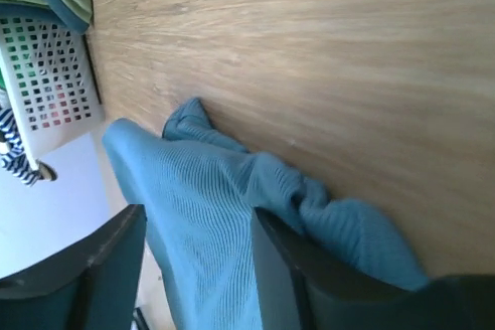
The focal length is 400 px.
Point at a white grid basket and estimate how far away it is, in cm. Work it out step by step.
Location: (44, 63)
Edges: (8, 93), (90, 69)
Span in the image = sqrt((90 - 8)^2 + (93 - 69)^2) = 85 px
Physical span ≈ 10.5 cm
Depth = focal length * physical span / span in the image = 400 * 10.5 / 85 = 49.4 cm
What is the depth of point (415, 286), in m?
0.10
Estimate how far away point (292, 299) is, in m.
0.09
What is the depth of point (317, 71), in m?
0.12
